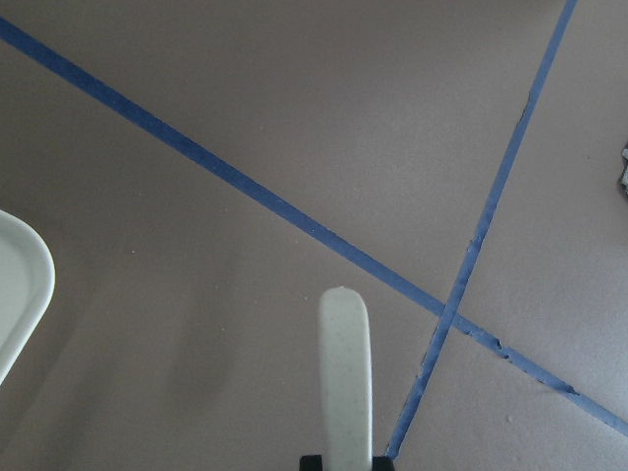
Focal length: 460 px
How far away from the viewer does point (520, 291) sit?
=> 34.4 cm.
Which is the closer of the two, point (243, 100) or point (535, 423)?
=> Point (243, 100).
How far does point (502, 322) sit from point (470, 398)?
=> 6.0 cm.
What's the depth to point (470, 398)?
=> 31.6 cm.
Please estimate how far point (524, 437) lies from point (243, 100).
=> 30.5 cm.
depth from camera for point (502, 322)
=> 33.4 cm.
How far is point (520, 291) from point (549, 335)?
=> 4.2 cm.
